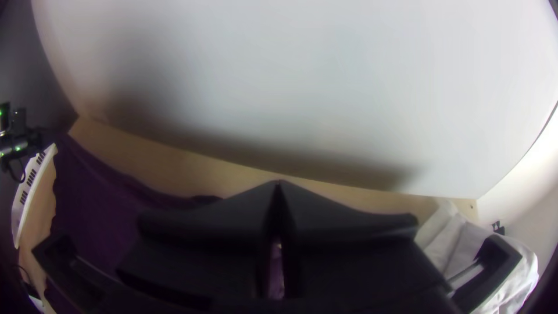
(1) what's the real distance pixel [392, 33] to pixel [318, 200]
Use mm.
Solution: 258 mm
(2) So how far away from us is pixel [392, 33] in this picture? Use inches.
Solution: 8 in
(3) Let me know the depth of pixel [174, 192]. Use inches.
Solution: 11 in
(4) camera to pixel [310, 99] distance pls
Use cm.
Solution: 33 cm
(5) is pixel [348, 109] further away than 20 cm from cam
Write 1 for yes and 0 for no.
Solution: 1
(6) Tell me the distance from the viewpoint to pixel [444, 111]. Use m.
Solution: 0.27 m
